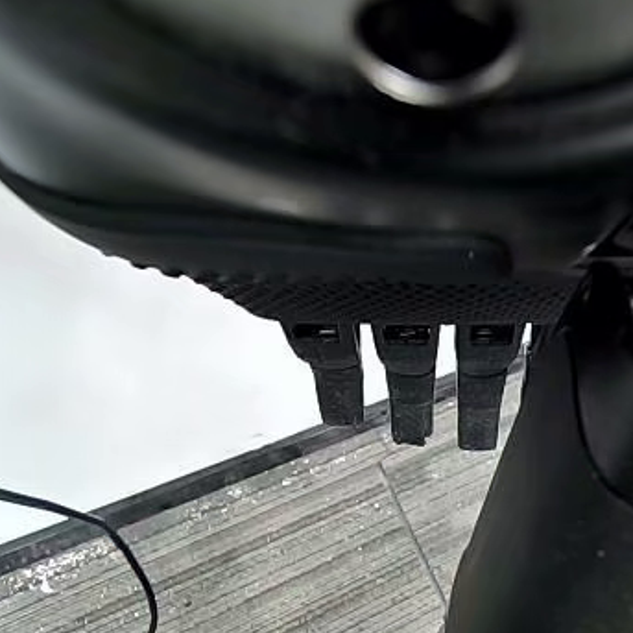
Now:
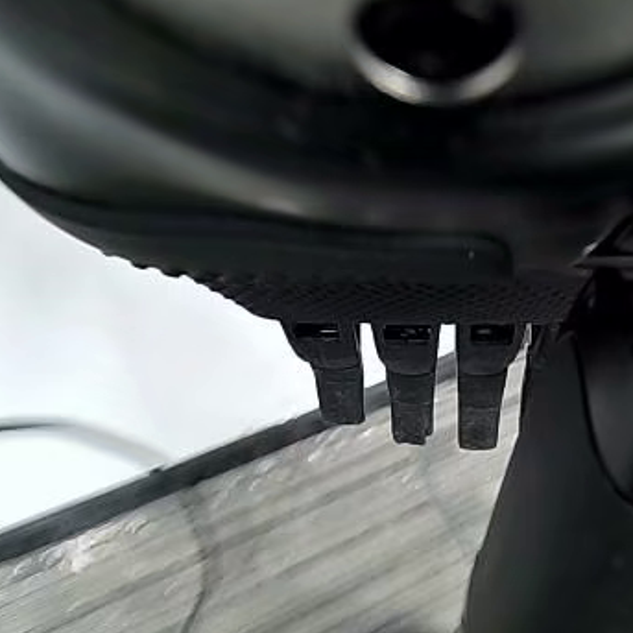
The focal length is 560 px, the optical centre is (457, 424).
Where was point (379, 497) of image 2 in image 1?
[352, 524]
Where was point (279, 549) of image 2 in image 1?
[250, 575]
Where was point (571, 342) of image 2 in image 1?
on the gripper
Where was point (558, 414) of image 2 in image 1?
on the gripper
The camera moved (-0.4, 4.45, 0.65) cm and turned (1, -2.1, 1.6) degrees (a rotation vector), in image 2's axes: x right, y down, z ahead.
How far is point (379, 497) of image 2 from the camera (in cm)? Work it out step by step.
In image 1: (352, 524)
Lens distortion: small
Corrected for the turn = (352, 524) rotated by (-1, 2.1, -1.6) degrees = (376, 536)
Disparity in y = 536 - 497 = 39 px
Pixels from centre = 536 - 424 = 112 px
Depth = (focal length * move down - pixels from centre * move ahead) / disparity = (560 * 4.45 - 112 * 0.65) / 39 = (2492 - 72.8) / 39 = 2419.2 / 39 = 62.0 cm
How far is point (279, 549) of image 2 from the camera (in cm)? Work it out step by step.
In image 1: (250, 575)
Lens distortion: small
Corrected for the turn = (250, 575) rotated by (-1, 2.1, -1.6) degrees = (276, 589)
Disparity in y = 589 - 549 = 40 px
Pixels from centre = 589 - 424 = 165 px
Depth = (focal length * move down - pixels from centre * move ahead) / disparity = (560 * 4.45 - 165 * 0.65) / 40 = (2492 - 107.25) / 40 = 2384.75 / 40 = 59.6 cm
